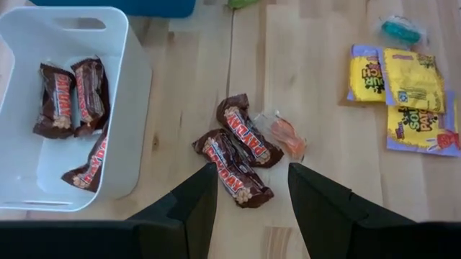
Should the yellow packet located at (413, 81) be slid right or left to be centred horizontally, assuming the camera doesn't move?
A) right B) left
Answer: B)
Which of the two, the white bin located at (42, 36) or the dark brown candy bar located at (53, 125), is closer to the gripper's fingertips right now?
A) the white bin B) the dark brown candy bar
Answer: B)
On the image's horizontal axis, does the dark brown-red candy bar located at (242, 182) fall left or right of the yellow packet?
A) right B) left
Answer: B)
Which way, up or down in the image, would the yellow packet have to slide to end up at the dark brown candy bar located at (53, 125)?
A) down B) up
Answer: A)
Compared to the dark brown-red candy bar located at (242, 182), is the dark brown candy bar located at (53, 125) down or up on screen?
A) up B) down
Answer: A)
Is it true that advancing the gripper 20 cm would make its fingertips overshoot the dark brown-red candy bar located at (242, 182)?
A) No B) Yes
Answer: B)
